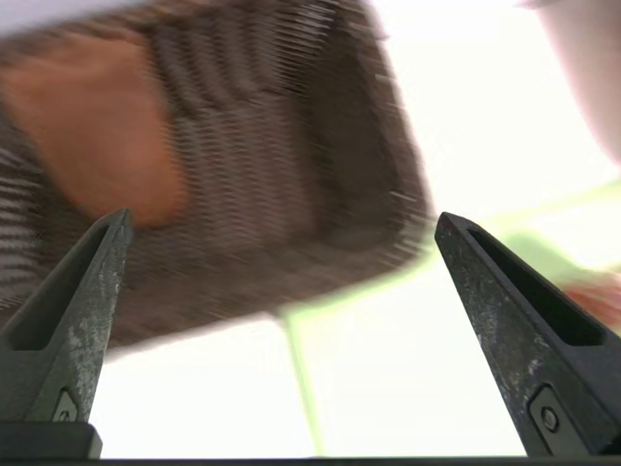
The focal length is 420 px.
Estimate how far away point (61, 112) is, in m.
0.227
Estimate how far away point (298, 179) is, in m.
0.331
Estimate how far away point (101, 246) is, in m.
0.101
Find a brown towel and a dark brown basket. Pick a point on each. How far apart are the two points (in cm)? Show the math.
Brown towel: pixel (79, 92), depth ≈ 22.6 cm
Dark brown basket: pixel (304, 222), depth ≈ 32.4 cm
Gap across the image ≈ 15.1 cm
Depth gap = 32.4 − 22.6 = 9.8 cm
Total distance = √(gap across the image² + depth gap²) = √(15.1² + 9.8²) = 18.0 cm
